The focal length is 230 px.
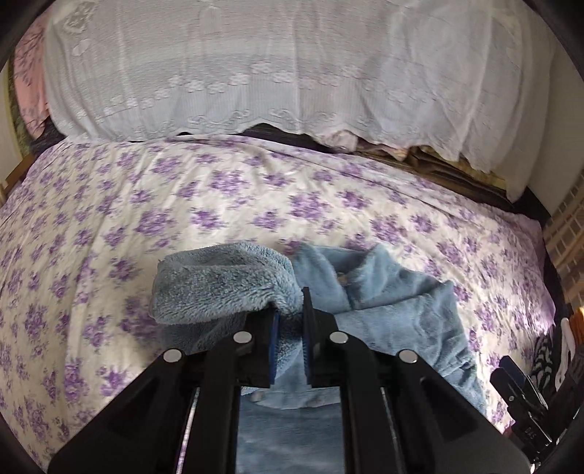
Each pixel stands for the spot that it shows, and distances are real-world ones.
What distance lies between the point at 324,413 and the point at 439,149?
629 mm

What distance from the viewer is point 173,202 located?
1.192ft

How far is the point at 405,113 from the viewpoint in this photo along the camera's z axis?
1.452 ft

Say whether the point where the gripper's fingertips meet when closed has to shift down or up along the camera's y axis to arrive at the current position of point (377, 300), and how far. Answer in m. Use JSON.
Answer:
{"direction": "down", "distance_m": 0.051}

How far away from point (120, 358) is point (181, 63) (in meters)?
0.638

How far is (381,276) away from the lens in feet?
1.013

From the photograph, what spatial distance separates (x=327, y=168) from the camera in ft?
1.514

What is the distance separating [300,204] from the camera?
416 millimetres

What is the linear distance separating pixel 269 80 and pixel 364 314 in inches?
21.44

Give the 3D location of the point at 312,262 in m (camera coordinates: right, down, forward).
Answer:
(0.032, 0.030, 0.300)

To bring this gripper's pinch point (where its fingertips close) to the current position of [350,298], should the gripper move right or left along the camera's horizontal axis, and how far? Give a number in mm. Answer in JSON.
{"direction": "right", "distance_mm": 84}

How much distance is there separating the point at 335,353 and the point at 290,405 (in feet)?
0.570

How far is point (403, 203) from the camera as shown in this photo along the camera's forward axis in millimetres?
420

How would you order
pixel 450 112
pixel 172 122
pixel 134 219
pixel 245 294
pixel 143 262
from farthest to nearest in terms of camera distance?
pixel 172 122
pixel 450 112
pixel 134 219
pixel 143 262
pixel 245 294

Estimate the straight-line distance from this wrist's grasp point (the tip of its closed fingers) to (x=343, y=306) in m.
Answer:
0.173

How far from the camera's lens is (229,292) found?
0.107 metres

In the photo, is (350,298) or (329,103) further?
(329,103)

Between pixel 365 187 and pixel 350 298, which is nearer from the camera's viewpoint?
pixel 350 298

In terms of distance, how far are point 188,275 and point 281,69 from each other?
54.0 centimetres

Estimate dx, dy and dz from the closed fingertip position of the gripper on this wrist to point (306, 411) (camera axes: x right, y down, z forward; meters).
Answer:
(0.018, 0.143, 0.052)

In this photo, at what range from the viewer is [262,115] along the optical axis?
52.4cm

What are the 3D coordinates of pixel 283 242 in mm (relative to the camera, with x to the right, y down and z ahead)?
(-9, 5, 363)

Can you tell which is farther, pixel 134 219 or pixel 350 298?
pixel 134 219

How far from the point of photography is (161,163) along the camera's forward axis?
1.401 ft

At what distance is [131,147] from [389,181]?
664 millimetres

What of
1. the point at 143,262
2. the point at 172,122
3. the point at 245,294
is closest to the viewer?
the point at 245,294

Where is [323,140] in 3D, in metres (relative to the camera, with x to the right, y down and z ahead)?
(0.091, -0.263, 0.552)
